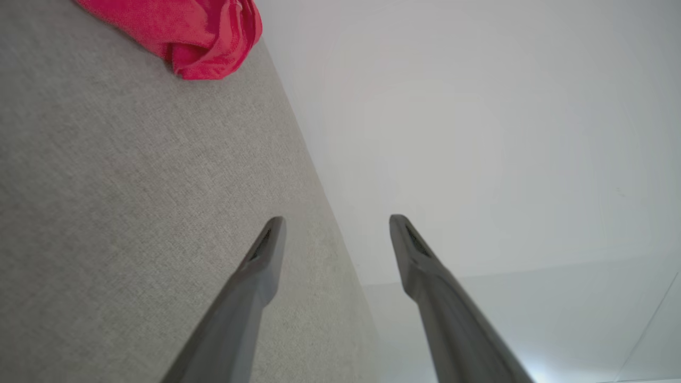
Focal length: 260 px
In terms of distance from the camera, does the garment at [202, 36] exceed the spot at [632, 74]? No.
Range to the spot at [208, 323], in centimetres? I'd say 6.1 centimetres.
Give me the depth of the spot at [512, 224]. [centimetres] Approximately 64.5 centimetres.
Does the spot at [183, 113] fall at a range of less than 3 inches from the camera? No.
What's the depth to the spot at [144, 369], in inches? It's 5.3 inches away.
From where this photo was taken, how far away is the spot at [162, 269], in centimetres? About 15.1 centimetres.
